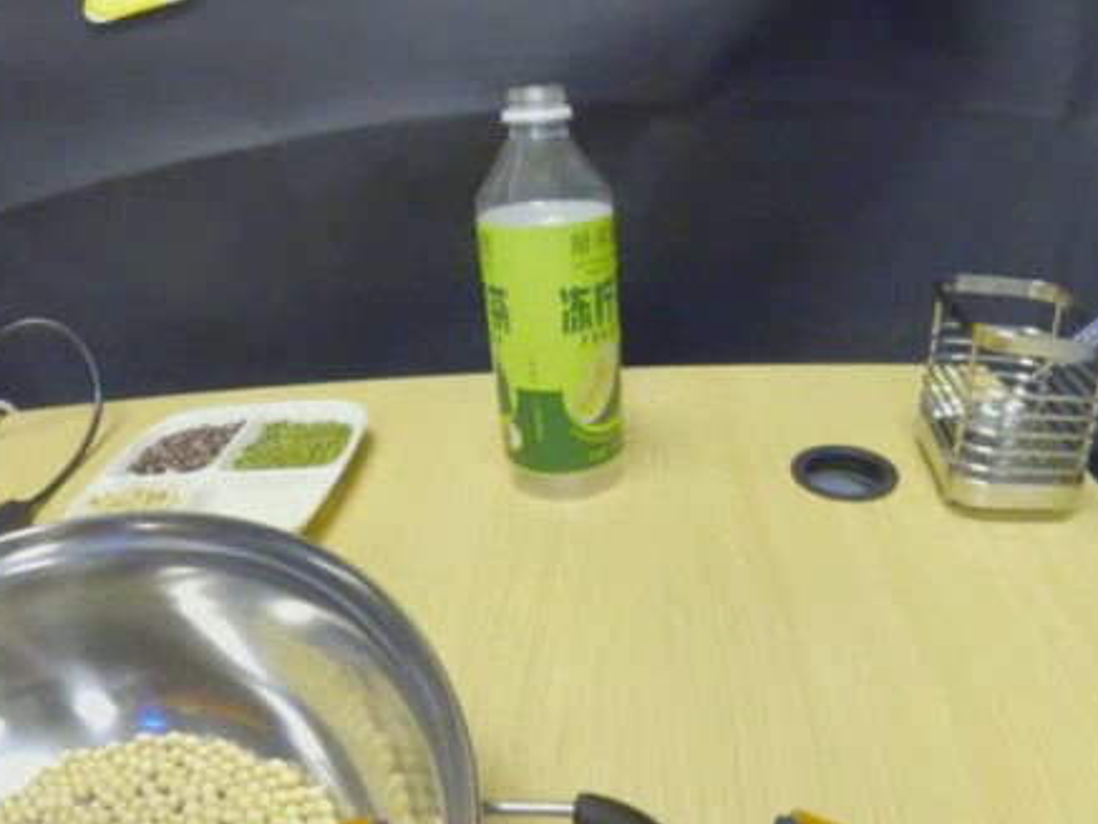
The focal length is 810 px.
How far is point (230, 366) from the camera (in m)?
0.660
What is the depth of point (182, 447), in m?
0.448
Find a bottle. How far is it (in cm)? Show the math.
Position in the image: (550, 291)
Edge pixels: (481, 289), (617, 275)
Span in the image = √((617 - 481)² + (289 - 275)²) = 137 px
Actual span ≈ 6.0 cm
Distance from the camera = focal length × actual span / span in the image = 810 × 6.0 / 137 = 35.5 cm
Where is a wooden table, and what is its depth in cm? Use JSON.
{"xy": [872, 681], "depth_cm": 27.2}
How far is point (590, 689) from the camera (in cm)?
28.0
